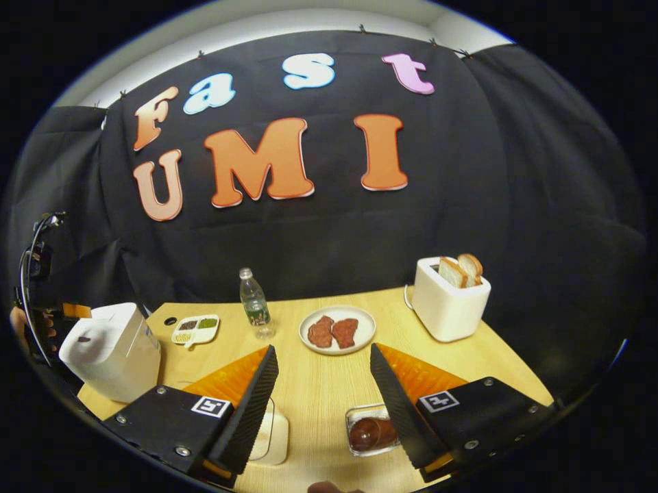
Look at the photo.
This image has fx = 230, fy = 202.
Relative to the camera, the point at (422, 177) is deeper than the wooden table at (317, 376) by 23cm.
Seen from the camera, the toaster at (450, 305) lies at a depth of 39cm.
The photo places the sectioned dish at (195, 329) at a depth of 55cm.
Along the optical axis, the point at (234, 159) is offset behind the point at (151, 346) by 24cm.
The estimated depth of the point at (432, 352) from the camera is 41cm.
The distance from the camera to the point at (360, 186) is 64cm.
The distance from the camera to the point at (394, 168) comes out to 61cm.
The point at (289, 330) appears at a camera distance of 57cm.
